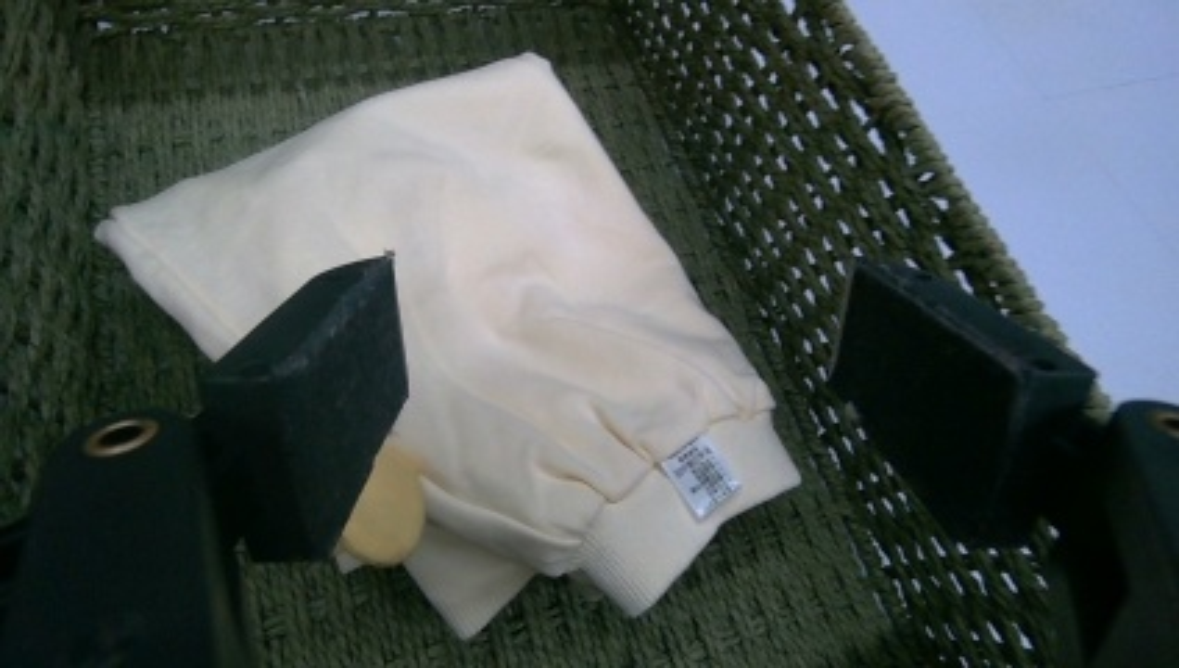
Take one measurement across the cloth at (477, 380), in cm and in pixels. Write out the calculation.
Actual span ≈ 18.6 cm
Edges: (308, 129), (635, 614)
Span in pixels = sqrt((635 - 308)^2 + (614 - 129)^2) = 585 px
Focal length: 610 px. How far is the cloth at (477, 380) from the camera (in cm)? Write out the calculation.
Depth = focal length * actual span / span in pixels = 610 * 18.6 / 585 = 19.4 cm
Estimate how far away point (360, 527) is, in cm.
14.3
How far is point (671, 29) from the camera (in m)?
0.281
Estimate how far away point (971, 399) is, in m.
0.078
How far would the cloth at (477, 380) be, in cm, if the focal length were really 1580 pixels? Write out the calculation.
Depth = focal length * actual span / span in pixels = 1580 * 18.6 / 585 = 50.2 cm
